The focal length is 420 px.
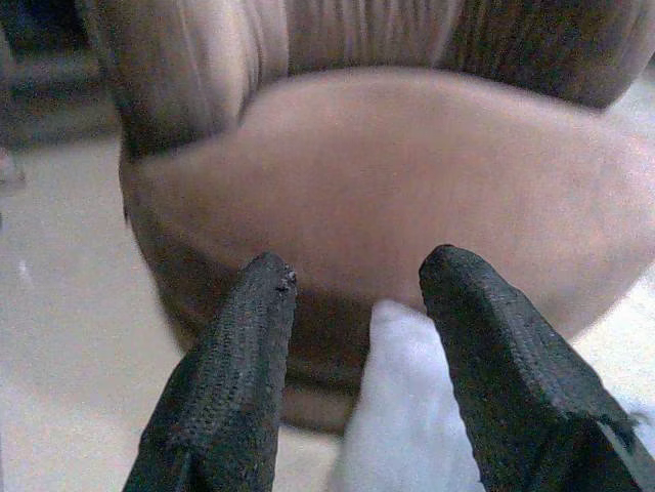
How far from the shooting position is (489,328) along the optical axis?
0.070m

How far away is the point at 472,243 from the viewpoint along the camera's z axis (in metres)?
0.399

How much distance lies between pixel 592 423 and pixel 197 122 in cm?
48.0

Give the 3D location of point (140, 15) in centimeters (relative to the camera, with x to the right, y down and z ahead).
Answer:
(-17.9, -21.9, 37.8)

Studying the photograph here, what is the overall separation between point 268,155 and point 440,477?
0.358 m

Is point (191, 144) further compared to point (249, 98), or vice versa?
point (249, 98)

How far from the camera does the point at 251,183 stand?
0.431 meters

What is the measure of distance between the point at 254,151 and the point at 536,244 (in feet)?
1.050

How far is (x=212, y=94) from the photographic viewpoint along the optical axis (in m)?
0.457

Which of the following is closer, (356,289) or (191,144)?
(356,289)

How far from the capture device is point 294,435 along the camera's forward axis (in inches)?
24.80

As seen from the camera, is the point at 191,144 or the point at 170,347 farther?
the point at 170,347

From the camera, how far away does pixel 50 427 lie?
61.9 cm

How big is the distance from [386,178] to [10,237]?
0.884 metres

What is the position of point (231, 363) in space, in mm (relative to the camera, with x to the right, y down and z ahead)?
(-15, 17, 63)

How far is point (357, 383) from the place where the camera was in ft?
1.541

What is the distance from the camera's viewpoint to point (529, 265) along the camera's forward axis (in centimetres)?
40.8
